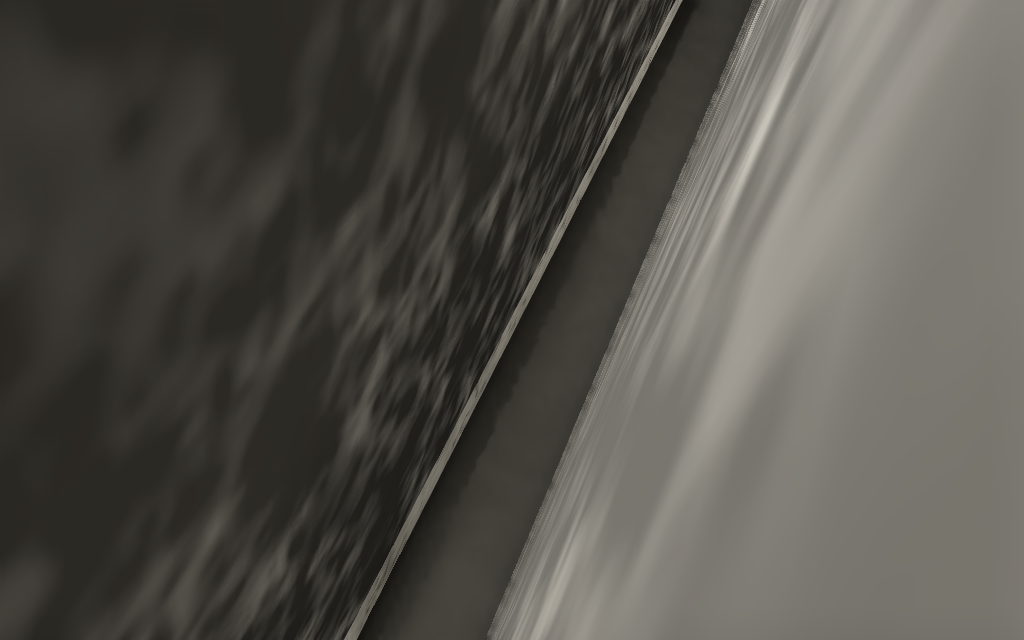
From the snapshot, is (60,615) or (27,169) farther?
(60,615)

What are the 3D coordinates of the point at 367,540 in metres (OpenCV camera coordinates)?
(-0.097, 0.148, 0.624)

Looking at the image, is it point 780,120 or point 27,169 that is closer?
point 780,120

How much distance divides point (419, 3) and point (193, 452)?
14.8cm

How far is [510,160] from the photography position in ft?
1.812

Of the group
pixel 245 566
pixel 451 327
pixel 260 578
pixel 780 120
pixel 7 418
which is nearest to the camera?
pixel 780 120

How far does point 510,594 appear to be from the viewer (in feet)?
1.721

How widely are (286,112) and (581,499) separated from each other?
11.5 cm

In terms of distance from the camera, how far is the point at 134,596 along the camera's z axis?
0.259 m

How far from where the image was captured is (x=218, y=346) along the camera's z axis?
9.59 inches

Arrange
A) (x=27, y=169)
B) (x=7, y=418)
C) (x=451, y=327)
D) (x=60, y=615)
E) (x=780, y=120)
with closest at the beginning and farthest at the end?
1. (x=780, y=120)
2. (x=27, y=169)
3. (x=7, y=418)
4. (x=60, y=615)
5. (x=451, y=327)

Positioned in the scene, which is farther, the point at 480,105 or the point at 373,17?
the point at 480,105

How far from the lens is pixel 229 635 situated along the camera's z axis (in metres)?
0.377

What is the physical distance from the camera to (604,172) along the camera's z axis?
1190 mm

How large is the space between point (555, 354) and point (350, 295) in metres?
0.674

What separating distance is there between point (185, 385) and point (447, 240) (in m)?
0.249

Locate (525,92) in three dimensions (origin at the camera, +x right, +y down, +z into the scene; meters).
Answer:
(0.007, -0.124, 0.510)

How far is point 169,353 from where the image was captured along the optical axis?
0.713 feet

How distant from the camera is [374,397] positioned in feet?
1.501

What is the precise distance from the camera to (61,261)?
0.161m

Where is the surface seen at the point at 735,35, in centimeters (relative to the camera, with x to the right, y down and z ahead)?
(34.0, -43.3, 141.9)

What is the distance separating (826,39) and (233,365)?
0.201 meters

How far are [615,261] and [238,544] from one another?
812mm
